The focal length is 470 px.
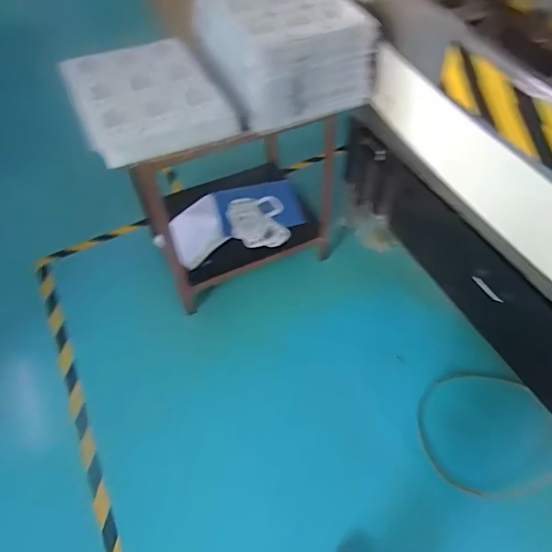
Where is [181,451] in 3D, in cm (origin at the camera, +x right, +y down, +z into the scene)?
(-28.1, 52.6, 148.7)

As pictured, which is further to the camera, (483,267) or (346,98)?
(483,267)

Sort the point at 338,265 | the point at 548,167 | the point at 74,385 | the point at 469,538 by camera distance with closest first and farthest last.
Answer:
the point at 548,167 < the point at 469,538 < the point at 74,385 < the point at 338,265

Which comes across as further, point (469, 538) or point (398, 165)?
point (398, 165)

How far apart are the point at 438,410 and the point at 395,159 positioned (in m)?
0.812

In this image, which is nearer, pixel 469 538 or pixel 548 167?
pixel 548 167

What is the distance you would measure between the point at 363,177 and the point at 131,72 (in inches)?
36.35

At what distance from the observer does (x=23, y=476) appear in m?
1.647

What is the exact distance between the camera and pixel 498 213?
1130 mm

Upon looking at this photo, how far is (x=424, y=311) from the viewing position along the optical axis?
156.2 centimetres

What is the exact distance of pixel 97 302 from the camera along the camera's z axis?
5.285 ft

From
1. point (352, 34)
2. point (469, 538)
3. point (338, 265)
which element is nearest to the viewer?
point (352, 34)

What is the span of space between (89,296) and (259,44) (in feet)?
3.360

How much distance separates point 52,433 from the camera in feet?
6.054

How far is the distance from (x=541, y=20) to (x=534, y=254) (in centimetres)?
65.2

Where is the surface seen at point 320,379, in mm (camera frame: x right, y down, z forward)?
(152, 344, 1613)

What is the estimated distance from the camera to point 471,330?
4.766 feet

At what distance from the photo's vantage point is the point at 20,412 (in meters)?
1.799

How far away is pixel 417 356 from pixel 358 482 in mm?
420

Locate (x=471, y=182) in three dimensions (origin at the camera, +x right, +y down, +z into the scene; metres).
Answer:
(0.509, -0.244, 1.191)

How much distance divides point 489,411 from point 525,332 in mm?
281

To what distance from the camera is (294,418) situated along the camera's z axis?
1.581 m

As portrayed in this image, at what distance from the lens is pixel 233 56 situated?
1.090 metres
